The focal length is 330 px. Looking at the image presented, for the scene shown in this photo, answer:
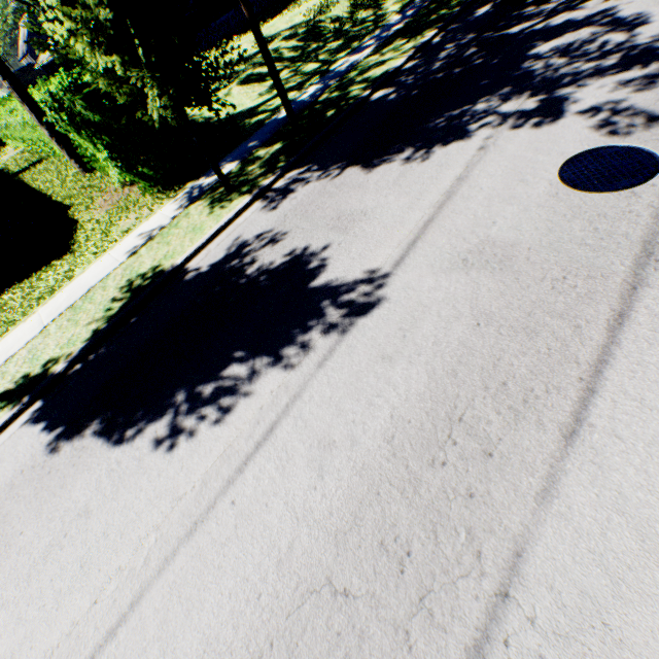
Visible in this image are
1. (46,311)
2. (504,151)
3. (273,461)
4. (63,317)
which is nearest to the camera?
(273,461)

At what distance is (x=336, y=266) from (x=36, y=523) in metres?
5.68

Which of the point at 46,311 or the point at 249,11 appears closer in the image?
the point at 249,11

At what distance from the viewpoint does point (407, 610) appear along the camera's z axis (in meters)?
2.69

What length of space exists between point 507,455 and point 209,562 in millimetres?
3196

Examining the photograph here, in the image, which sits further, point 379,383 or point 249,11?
point 249,11

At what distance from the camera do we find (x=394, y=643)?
2.60 metres

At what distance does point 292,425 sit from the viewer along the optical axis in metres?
4.04

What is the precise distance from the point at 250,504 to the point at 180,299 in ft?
14.6

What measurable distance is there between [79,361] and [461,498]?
23.7 feet

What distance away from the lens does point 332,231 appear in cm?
614

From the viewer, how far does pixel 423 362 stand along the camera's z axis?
12.9 ft

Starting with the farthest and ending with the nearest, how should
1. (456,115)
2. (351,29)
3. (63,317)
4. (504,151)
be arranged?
(351,29), (63,317), (456,115), (504,151)

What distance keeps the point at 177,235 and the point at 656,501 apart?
920 cm

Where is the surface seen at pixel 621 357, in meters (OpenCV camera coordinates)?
(2.86, 0.28, 3.22)

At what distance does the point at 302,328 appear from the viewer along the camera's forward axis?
16.2 ft

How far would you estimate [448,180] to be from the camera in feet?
19.0

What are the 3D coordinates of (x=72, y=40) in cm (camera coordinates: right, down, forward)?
(-405, -455, 519)

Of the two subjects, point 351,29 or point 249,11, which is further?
point 351,29

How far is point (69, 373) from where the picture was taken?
6.48 m

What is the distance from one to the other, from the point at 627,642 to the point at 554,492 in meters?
0.93

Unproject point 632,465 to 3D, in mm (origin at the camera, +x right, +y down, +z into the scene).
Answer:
(2511, 1130, 2729)

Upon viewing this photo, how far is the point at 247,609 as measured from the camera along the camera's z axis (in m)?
3.08
